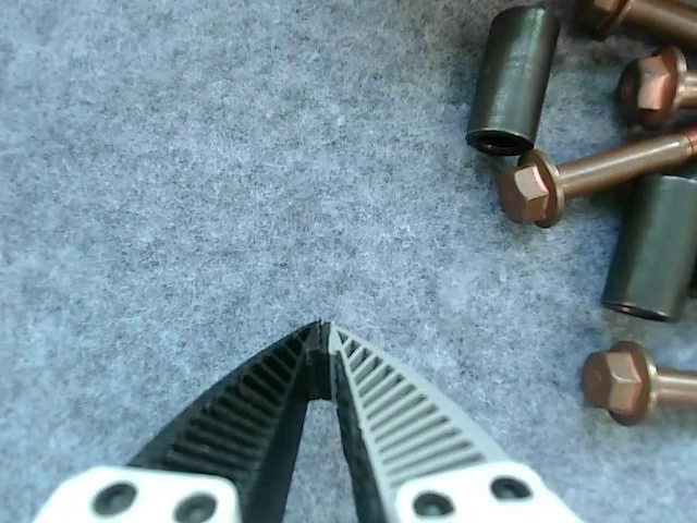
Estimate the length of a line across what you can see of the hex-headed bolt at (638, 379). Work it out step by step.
Real size ≈ 1.6 cm
Edge pixels: (627, 341), (649, 414)
Apparent size = √((649 − 627)² + (414 − 341)²) = 76 px
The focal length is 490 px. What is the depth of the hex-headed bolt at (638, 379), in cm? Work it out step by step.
Depth = focal length × real size ÷ apparent size = 490 × 1.6 ÷ 76 = 10.3 cm
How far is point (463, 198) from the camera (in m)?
0.126
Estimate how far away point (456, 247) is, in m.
0.125
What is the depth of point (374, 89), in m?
0.129
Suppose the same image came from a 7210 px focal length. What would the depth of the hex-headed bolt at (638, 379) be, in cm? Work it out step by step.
Depth = focal length × real size ÷ apparent size = 7210 × 1.6 ÷ 76 = 151.8 cm
